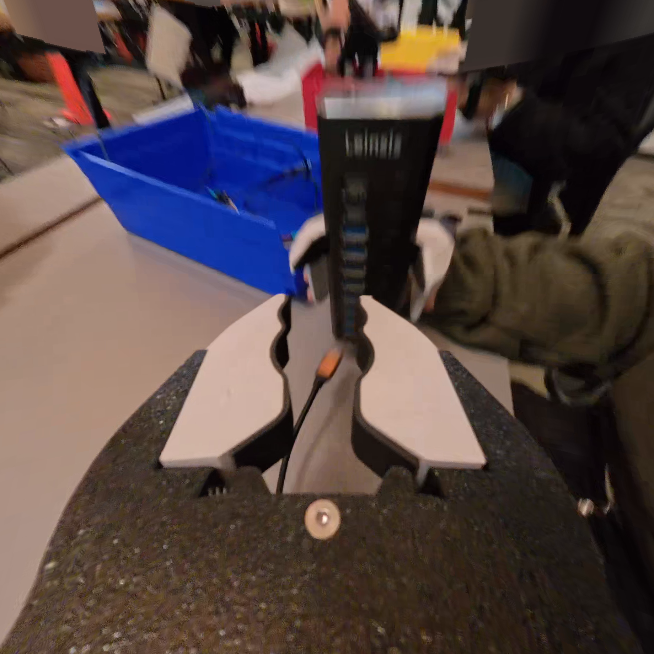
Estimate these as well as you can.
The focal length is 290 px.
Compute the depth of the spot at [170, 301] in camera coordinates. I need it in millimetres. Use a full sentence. The spot at [170, 301] appears at a camera distance of 315 mm.
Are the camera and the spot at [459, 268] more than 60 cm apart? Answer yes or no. No
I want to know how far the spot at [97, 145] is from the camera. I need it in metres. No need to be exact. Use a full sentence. The distance between the lens and the spot at [97, 145] is 0.33 m.
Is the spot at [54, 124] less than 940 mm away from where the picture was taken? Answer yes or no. No
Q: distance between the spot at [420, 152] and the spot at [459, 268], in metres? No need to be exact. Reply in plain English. Straight-line distance, the spot at [420, 152] to the spot at [459, 268]: 0.18 m.
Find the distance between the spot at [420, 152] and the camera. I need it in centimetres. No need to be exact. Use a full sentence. Along the camera's viewing axis, the spot at [420, 152] is 12 cm out.
